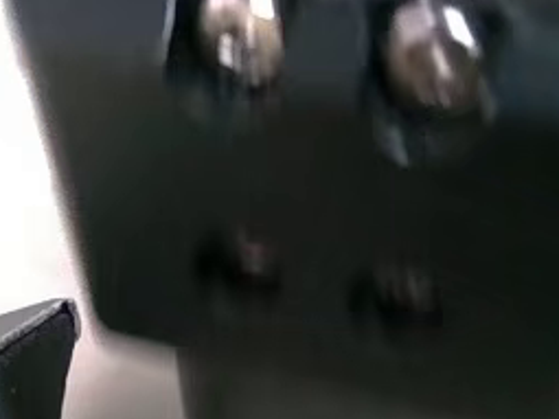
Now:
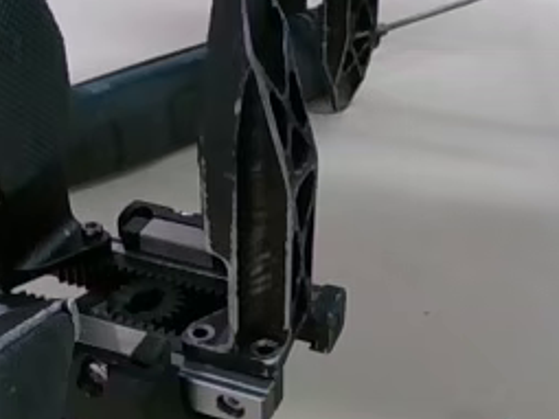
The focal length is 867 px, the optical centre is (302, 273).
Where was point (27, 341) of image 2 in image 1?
on the gripper
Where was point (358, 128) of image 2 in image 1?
out of view
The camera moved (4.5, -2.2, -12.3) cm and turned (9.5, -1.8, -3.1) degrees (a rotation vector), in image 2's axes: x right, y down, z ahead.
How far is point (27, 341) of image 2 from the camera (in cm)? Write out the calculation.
Match in image 1: it moves with the camera, so can't triangulate
Estimated depth ≈ 8.6 cm
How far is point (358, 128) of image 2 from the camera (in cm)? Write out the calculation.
Match in image 1: out of view, so can't triangulate
Estimated depth ≈ 38.3 cm
